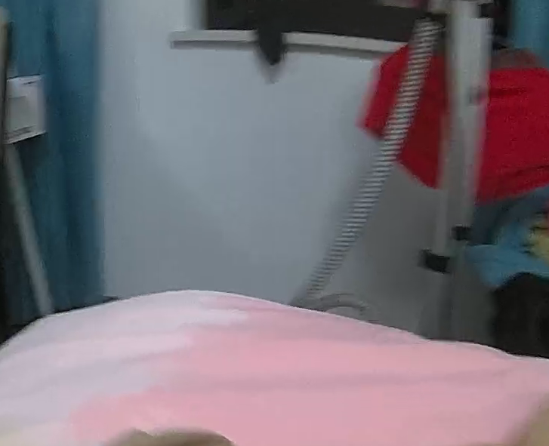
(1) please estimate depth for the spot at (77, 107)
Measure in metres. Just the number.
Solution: 1.44
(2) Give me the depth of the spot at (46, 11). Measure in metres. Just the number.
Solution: 1.36
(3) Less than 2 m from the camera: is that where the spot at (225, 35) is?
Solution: yes
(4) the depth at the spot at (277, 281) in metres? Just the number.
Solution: 1.48
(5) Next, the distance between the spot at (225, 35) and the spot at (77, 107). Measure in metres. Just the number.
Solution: 0.44
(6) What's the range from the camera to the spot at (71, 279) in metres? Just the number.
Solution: 1.57
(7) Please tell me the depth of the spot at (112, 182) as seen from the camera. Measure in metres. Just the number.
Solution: 1.54
